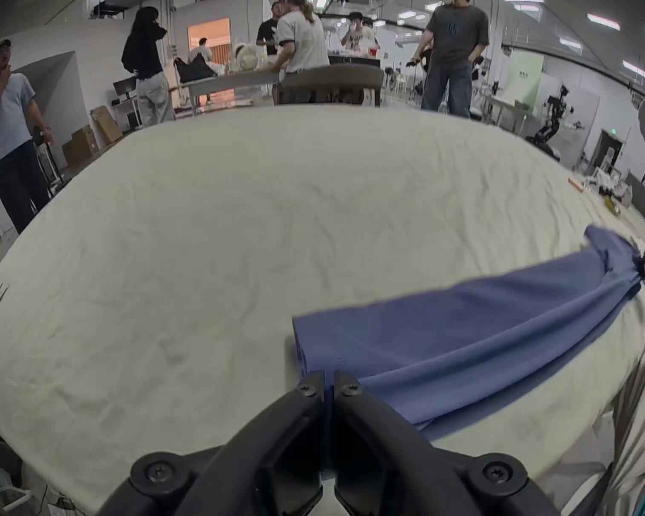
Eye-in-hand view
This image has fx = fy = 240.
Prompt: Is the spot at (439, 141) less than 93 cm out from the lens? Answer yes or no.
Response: yes

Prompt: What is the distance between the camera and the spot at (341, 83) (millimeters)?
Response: Depth: 1114 mm.

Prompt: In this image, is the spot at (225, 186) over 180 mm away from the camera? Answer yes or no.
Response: yes

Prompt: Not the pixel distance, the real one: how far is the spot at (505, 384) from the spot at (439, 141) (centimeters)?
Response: They're about 62.4 cm apart.

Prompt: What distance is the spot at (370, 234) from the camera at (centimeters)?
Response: That's 26.4 cm.

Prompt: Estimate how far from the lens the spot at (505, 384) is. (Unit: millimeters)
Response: The camera is 110 mm from the spot at (505, 384).

